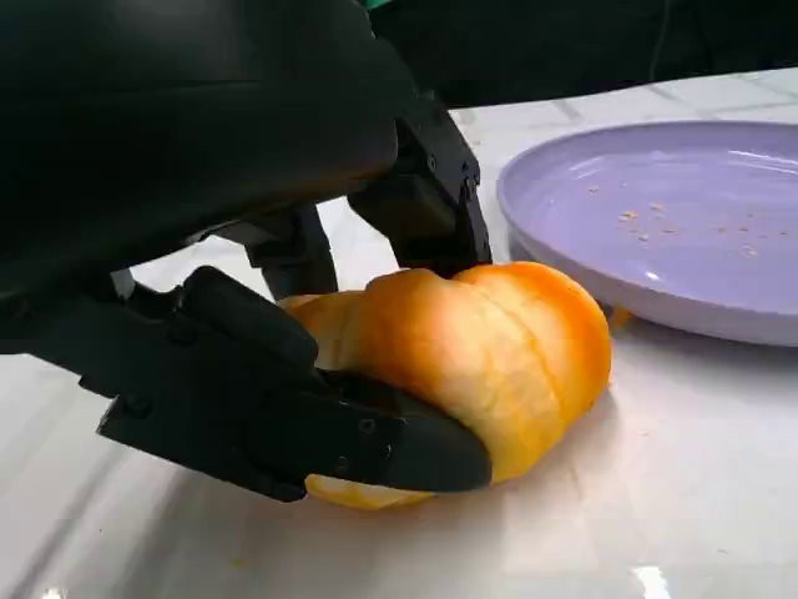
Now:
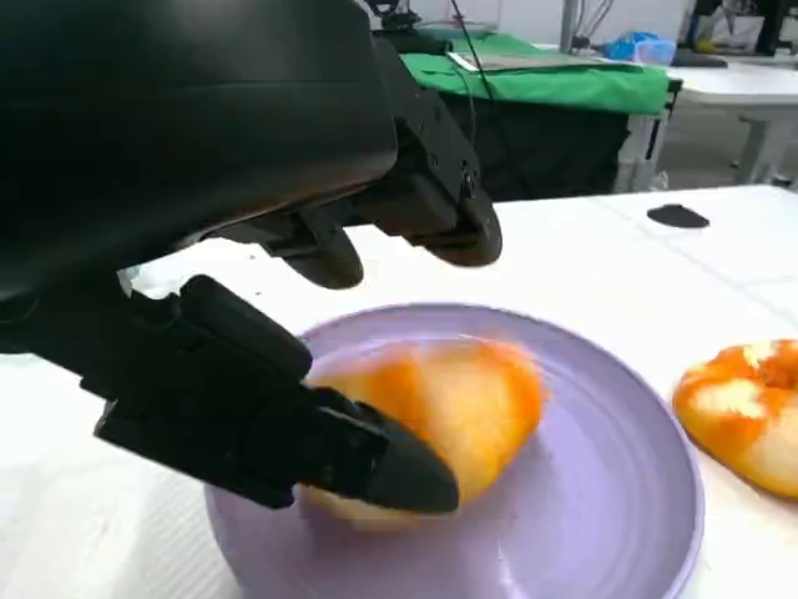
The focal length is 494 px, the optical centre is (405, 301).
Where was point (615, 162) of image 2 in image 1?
out of view
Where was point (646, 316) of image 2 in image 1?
out of view
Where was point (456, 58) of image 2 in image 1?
out of view
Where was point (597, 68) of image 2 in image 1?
out of view
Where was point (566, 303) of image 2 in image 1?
out of view
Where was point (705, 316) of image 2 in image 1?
out of view
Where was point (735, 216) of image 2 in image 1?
out of view
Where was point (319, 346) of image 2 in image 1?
[589, 152]
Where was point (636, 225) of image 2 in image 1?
out of view
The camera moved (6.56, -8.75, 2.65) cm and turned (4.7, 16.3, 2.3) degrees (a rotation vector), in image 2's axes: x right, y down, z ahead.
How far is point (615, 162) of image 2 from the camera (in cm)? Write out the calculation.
In image 1: out of view, so can't triangulate
Estimated depth ≈ 89.1 cm
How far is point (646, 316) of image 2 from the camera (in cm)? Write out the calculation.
In image 1: out of view, so can't triangulate
Estimated depth ≈ 34.6 cm
